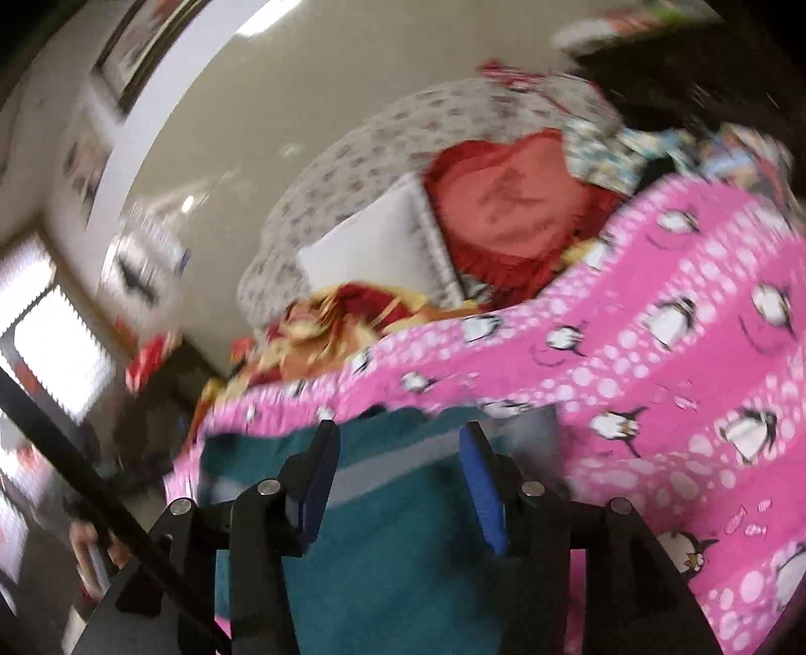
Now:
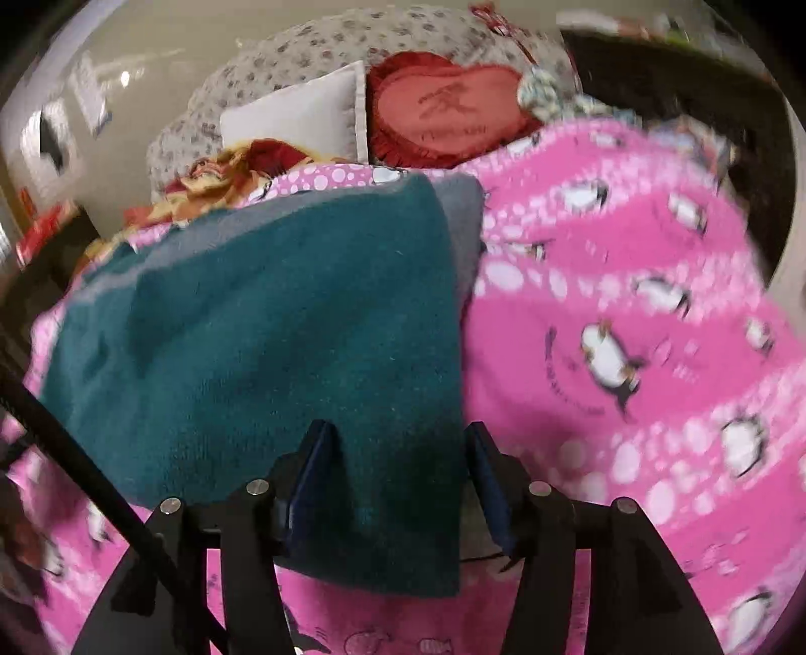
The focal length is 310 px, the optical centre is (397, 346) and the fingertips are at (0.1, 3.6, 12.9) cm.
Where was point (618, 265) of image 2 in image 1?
[712, 413]
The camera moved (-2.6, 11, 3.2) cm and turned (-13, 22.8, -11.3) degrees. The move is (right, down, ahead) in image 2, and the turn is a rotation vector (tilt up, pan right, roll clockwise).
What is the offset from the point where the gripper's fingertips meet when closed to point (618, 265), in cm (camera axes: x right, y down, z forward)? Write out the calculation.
In image 1: (712, 413)
Lens distortion: too large to triangulate
Depth by eye ≈ 19.0 cm
Right of the camera ≈ 17.2 cm
Down from the camera ≈ -6.4 cm
Offset = (right, down, depth) - fingertips = (17.2, -6.4, 19.0) - (0.1, 3.6, 12.9) = (17.1, -10.0, 6.1) cm
If I closed now, would that point be between the fingertips? no
